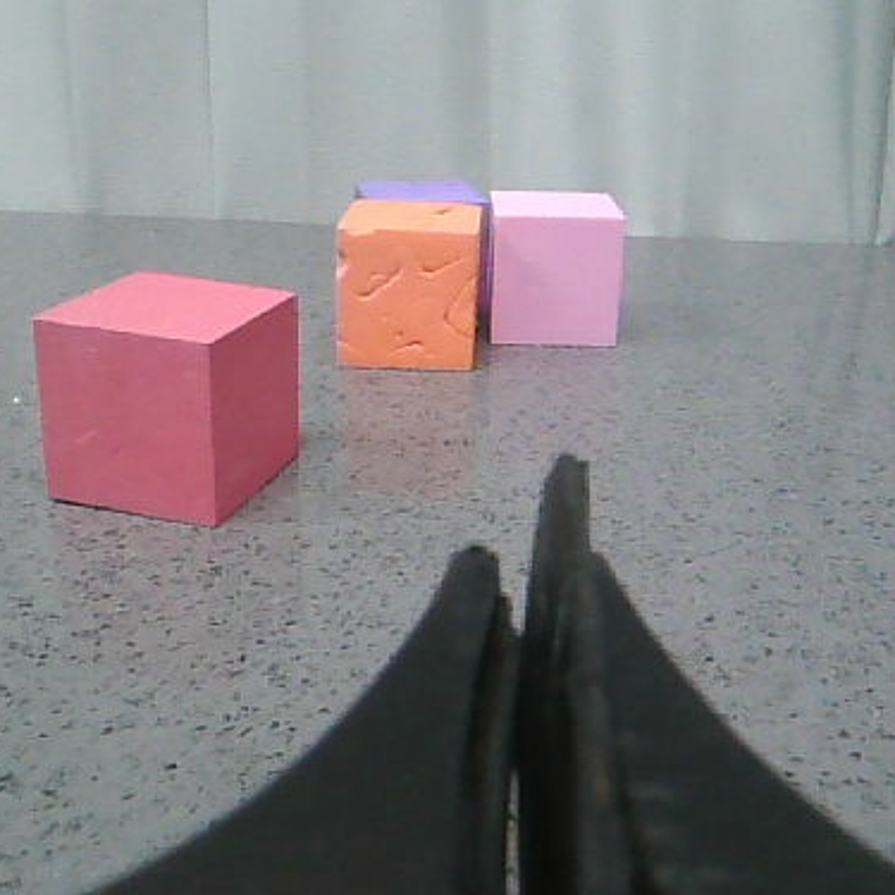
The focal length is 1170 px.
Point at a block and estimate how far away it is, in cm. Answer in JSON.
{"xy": [165, 371], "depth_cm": 35.2}
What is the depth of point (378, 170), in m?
0.78
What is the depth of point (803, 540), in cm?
37.2
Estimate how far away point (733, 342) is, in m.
0.57
